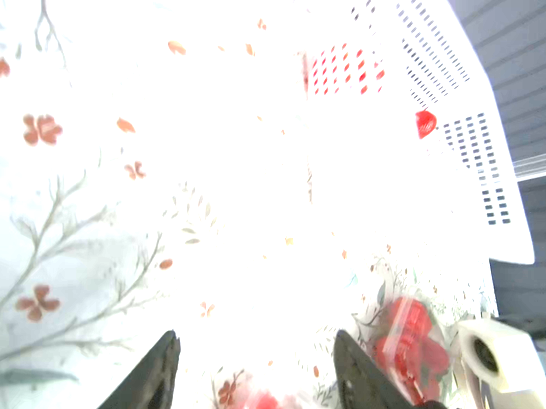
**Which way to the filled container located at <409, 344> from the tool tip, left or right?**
right

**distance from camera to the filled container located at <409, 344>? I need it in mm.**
217 millimetres

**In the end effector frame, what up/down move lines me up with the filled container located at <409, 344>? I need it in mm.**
114 millimetres down

